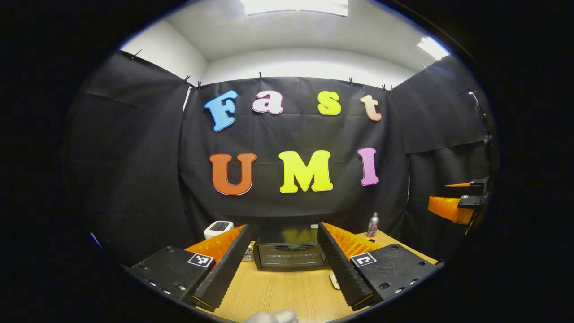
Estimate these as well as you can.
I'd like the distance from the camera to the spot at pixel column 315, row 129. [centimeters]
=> 101.0
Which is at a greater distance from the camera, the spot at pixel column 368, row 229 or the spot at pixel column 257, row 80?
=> spot at pixel column 257, row 80
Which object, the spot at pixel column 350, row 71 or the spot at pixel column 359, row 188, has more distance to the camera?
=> spot at pixel column 350, row 71
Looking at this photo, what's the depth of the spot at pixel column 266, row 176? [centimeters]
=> 93.7
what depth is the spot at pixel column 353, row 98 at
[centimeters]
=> 105.8
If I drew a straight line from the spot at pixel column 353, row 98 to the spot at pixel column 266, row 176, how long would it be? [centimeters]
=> 106.7
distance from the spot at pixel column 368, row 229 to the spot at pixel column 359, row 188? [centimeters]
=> 35.6
